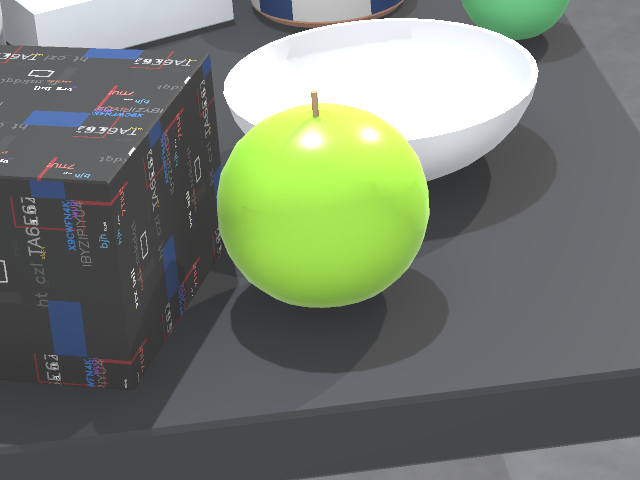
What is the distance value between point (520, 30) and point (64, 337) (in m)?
0.35

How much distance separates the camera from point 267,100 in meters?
0.99

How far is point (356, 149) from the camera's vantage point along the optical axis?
816 mm

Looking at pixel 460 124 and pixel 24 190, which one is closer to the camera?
pixel 24 190

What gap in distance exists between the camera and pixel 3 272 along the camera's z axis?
0.80 metres

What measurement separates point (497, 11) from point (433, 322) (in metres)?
0.27

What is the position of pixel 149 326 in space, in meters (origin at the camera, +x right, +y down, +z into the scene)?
(-0.065, 0.033, 0.819)

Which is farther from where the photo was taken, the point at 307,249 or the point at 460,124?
the point at 460,124

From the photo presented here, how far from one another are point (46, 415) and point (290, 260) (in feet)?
0.35

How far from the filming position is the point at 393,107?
1.01 metres

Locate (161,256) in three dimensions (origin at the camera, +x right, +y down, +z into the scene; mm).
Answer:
(-61, 6, 828)

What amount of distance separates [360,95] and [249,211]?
8.15 inches

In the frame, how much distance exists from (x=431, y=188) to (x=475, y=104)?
2.57 inches

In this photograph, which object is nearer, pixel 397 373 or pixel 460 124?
pixel 397 373

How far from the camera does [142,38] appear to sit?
1116 mm

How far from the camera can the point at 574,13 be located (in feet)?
11.72

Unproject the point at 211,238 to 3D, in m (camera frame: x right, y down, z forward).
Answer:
(-0.045, -0.001, 0.887)

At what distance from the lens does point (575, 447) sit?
7.921 ft

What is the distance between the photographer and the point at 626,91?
327.4 centimetres

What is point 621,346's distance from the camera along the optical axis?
2.664ft

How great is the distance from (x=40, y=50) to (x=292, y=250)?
0.15 meters
